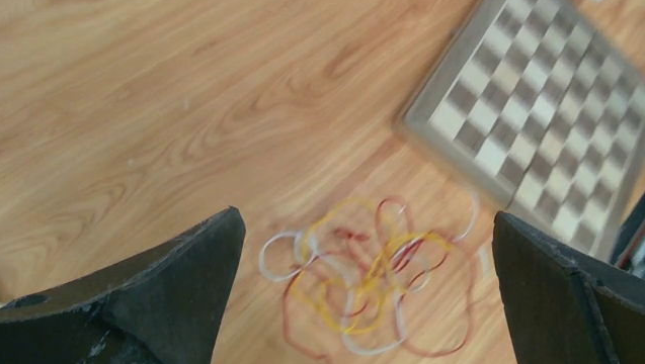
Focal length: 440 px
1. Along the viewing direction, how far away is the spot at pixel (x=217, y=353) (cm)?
36.2
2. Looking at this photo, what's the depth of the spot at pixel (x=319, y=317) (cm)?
38.9
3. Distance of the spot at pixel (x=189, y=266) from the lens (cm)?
11.0
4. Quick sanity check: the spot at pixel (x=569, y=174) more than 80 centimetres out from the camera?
nope
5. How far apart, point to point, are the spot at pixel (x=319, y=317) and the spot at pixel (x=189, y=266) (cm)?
29.7
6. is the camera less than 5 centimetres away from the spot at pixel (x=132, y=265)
nope
